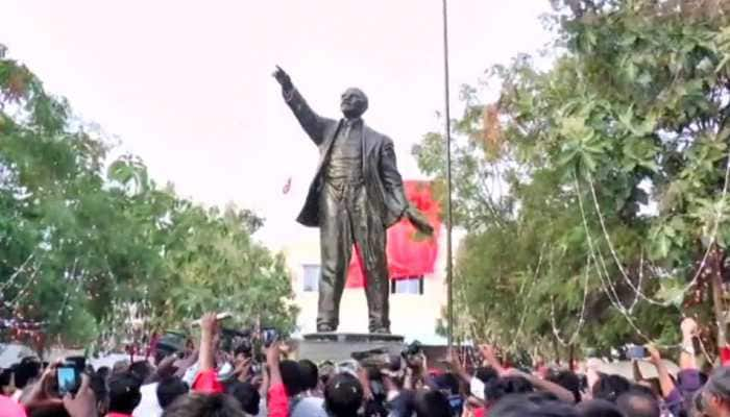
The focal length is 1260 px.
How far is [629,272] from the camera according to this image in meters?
22.5

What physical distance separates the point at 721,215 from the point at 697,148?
5.11 ft

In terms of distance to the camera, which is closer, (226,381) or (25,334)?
(226,381)

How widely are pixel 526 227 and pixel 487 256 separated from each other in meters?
2.71

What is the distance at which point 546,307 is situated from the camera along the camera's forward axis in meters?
26.4

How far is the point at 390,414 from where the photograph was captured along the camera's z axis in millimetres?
7152

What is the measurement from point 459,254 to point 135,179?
10021 millimetres

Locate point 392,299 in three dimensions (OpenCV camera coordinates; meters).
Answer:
(1.46, 4.82, 66.69)

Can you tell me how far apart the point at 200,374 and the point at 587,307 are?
18096 millimetres

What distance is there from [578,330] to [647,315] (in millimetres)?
2573

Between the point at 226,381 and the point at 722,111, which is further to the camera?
the point at 722,111

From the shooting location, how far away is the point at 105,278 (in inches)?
1389

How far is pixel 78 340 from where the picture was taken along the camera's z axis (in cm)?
3331

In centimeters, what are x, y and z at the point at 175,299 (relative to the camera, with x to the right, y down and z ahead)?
(-731, 353, 4878)

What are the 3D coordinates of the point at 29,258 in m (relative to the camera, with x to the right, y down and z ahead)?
(-7.90, 1.17, 29.75)

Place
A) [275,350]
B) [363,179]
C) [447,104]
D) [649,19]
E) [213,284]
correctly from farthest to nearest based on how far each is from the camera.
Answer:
1. [213,284]
2. [447,104]
3. [649,19]
4. [363,179]
5. [275,350]

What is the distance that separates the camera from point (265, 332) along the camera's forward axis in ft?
31.3

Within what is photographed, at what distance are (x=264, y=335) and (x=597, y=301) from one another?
49.1ft

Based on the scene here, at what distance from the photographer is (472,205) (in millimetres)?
33875

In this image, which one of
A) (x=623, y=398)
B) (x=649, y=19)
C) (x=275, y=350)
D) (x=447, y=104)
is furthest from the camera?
(x=447, y=104)

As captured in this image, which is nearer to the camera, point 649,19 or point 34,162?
point 649,19

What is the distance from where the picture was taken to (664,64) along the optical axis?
1812 cm

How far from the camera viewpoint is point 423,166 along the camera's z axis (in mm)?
34312
